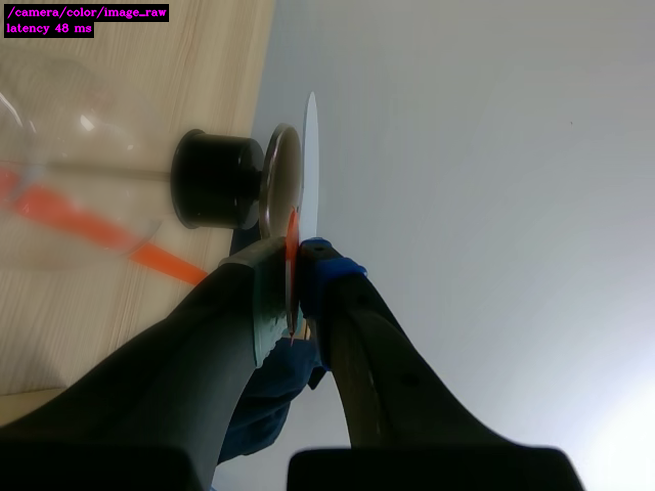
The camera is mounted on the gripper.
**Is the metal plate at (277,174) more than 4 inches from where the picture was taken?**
Yes

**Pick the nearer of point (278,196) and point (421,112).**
Point (278,196)

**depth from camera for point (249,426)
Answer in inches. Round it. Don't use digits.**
Twenty-four inches

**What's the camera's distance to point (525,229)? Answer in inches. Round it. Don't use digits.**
Twenty-nine inches

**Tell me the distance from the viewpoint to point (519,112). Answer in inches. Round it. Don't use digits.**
Twenty-seven inches

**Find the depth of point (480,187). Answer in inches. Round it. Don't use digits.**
Twenty-nine inches

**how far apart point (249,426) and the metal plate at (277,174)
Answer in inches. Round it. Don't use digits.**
Twenty-three inches

